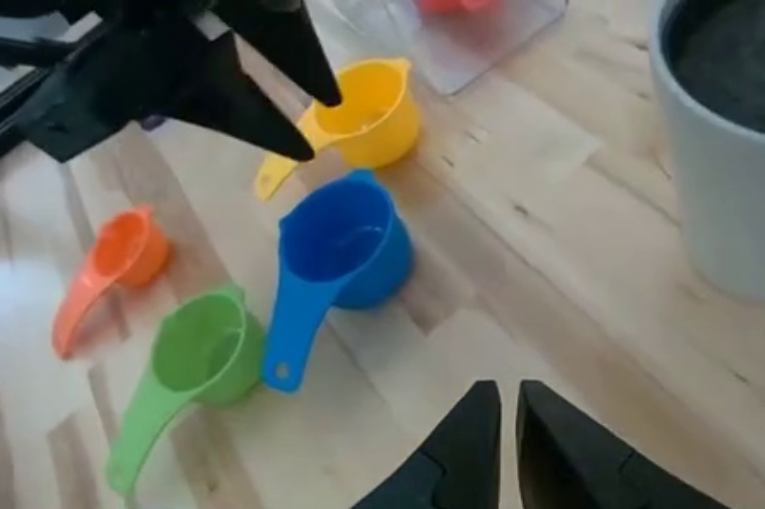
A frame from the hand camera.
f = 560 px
- closest to fingertips between the orange cup at x=130, y=253 and the yellow cup at x=388, y=125: yellow cup
- the blue cup at x=345, y=248 left or right of hand: left
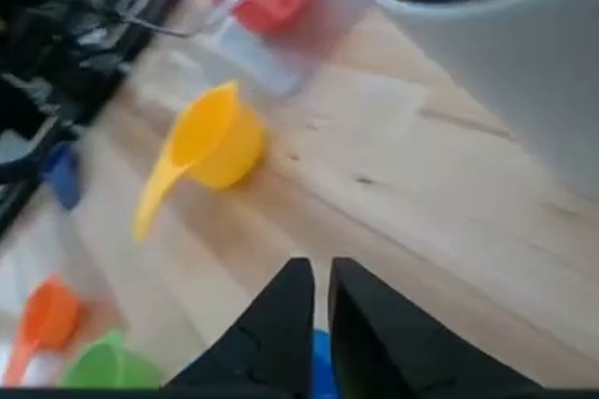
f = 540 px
- closest to fingertips between the yellow cup at x=215, y=143 and the red cup at x=270, y=7: yellow cup
